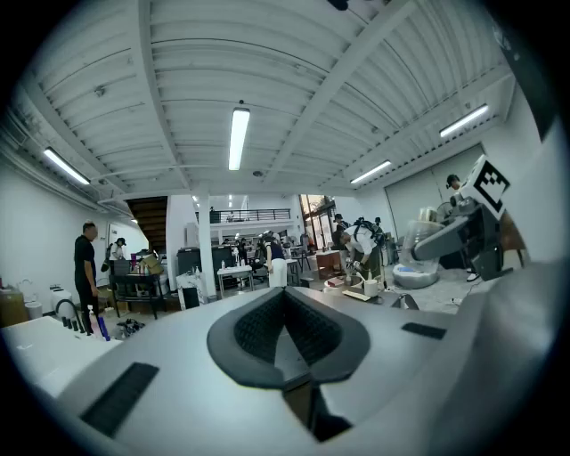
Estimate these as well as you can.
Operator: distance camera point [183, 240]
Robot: ~10.8 feet
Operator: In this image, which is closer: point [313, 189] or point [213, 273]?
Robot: Point [213, 273]
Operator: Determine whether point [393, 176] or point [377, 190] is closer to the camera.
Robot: Point [393, 176]
